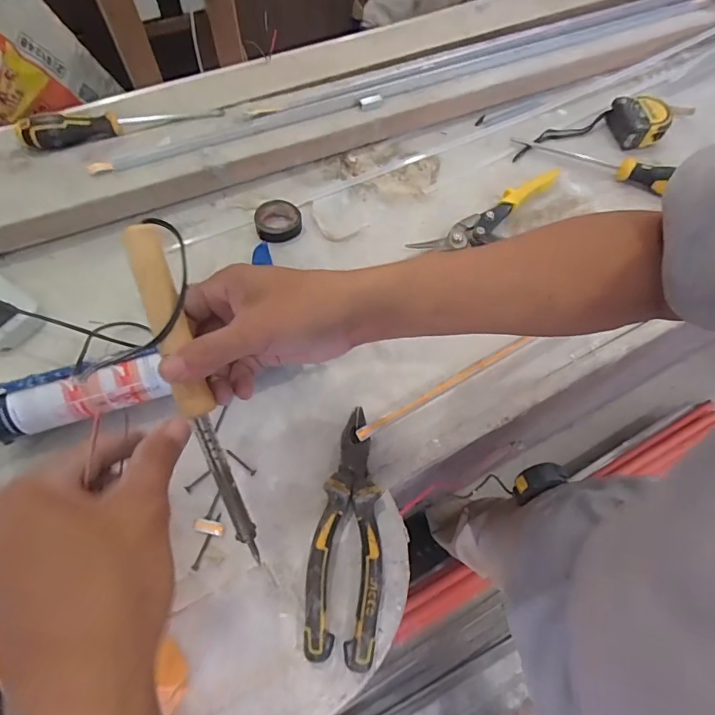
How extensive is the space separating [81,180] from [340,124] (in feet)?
0.994

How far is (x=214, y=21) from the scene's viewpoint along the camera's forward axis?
1277 millimetres

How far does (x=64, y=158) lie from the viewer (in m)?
0.502

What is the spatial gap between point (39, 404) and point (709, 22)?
3.353ft

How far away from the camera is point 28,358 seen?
455 millimetres

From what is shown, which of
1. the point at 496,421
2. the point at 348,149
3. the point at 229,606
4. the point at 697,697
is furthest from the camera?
the point at 348,149

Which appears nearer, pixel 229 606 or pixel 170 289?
pixel 170 289

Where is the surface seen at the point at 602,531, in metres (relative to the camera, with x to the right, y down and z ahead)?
(0.212, 0.151, 0.393)

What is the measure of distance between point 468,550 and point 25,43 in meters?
1.494

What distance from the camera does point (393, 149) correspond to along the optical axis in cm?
60.1

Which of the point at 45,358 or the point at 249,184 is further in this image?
the point at 249,184

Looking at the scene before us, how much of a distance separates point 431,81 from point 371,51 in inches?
4.42

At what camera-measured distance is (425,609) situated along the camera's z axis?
96.5cm

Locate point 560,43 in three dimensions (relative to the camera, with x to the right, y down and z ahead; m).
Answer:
(0.288, -0.444, 0.642)

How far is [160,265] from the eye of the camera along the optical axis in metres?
0.266

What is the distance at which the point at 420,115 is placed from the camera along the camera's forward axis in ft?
1.980

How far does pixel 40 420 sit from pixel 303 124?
43.1cm

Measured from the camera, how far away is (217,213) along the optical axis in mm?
544

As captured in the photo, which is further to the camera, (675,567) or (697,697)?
(675,567)

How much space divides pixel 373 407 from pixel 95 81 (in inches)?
54.34

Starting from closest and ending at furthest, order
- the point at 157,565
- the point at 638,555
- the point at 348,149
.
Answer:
the point at 157,565 → the point at 638,555 → the point at 348,149

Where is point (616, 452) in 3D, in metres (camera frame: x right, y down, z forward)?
(0.671, 0.246, 1.177)

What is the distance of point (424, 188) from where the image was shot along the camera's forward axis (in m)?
0.573
